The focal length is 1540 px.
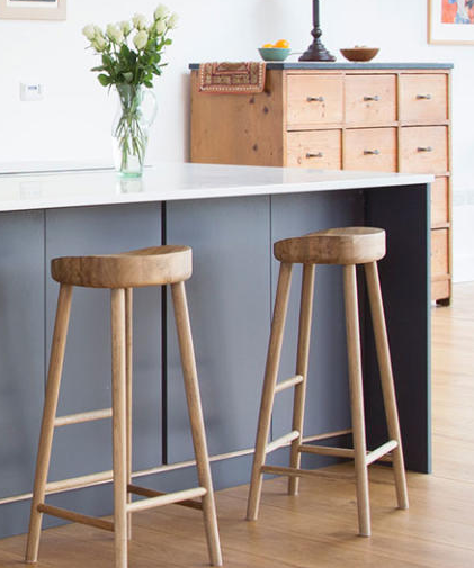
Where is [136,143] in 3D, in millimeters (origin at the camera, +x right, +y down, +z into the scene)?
(-301, -424, 4624)

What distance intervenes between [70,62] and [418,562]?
12.2 feet

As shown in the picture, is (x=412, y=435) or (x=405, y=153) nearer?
(x=412, y=435)

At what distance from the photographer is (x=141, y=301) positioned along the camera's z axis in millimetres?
4261

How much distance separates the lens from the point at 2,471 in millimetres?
3982

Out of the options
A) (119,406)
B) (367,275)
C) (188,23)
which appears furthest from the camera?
(188,23)

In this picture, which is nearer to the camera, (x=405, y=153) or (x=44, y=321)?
(x=44, y=321)

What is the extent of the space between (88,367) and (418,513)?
994mm

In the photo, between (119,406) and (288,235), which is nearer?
(119,406)

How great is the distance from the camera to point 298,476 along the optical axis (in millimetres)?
4391

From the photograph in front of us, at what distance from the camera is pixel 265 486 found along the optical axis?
15.1 ft

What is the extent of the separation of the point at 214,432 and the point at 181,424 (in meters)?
0.11

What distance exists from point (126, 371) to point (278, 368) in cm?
100

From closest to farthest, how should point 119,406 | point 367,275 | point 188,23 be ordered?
1. point 119,406
2. point 367,275
3. point 188,23

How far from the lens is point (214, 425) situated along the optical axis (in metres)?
4.49

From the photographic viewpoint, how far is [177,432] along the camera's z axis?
4422mm

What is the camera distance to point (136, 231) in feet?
14.0

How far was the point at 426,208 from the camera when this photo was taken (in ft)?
15.9

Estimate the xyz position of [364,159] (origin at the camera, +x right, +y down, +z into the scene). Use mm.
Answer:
(645, -635, 7860)

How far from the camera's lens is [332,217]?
4861 millimetres

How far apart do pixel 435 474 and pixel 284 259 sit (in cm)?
99

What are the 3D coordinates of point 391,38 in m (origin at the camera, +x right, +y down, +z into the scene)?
(0.86, -1.37, 8.63)

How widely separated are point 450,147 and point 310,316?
4.20 meters
